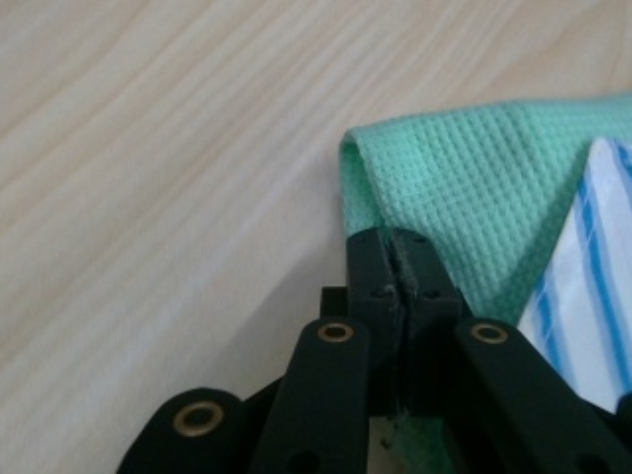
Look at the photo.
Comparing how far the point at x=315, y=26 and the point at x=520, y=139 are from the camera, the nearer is the point at x=520, y=139.
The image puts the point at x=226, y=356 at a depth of eleven centimetres.
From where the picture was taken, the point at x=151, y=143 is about thirteen centimetres away.
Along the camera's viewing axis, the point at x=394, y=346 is eight centimetres out.
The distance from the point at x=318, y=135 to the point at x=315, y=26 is four centimetres.
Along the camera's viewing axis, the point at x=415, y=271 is eight centimetres out.
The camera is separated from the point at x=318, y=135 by thirteen centimetres.
